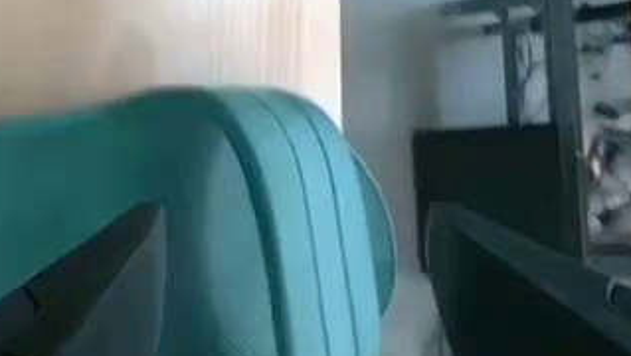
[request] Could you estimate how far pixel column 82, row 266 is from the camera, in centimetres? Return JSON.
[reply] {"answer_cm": 8.0}
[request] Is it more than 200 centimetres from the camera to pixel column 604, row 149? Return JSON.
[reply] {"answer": true}
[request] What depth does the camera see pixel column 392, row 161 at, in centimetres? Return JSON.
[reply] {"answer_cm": 251.4}
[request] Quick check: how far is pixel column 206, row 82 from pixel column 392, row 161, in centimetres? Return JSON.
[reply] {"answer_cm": 231.9}
